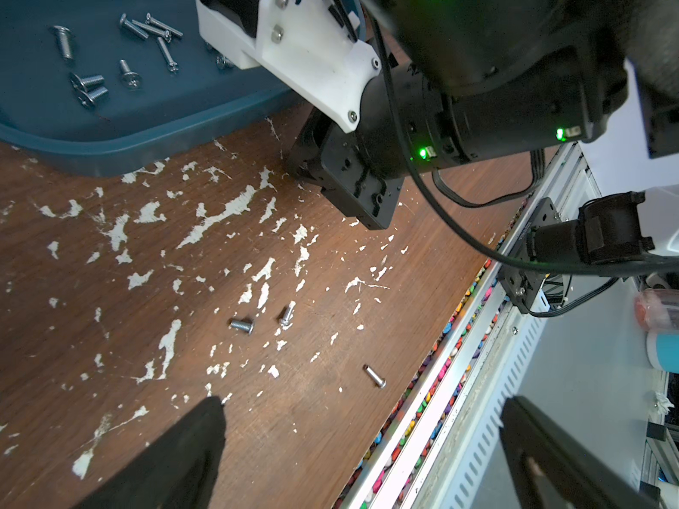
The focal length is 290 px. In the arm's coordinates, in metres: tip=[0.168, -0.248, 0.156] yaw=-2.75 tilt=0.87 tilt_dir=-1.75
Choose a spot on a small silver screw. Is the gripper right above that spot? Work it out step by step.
Small silver screw: at (162, 45)
Going straight down, the gripper lands at: (255, 361)
Error right in the picture ~ -0.084 m
Error up in the picture ~ 0.206 m
Picture right, in the arm's axes = (cos(yaw), sin(yaw)) = (cos(-2.75), sin(-2.75)) = (-0.924, -0.382)
Picture up, in the arm's axes = (-sin(yaw), cos(yaw)) = (0.382, -0.924)
Move = error right * picture right + error up * picture up = -0.084 * (-0.924, -0.382) + 0.206 * (0.382, -0.924) = (0.156, -0.158) m
Target = tip + move = (0.168, -0.248) + (0.156, -0.158) = (0.324, -0.406) m
Distance to move = sqrt(0.156**2 + (-0.158)**2) = 0.222 m
Lined up (within 0.02 m)? 0.222 >= 0.02, so no
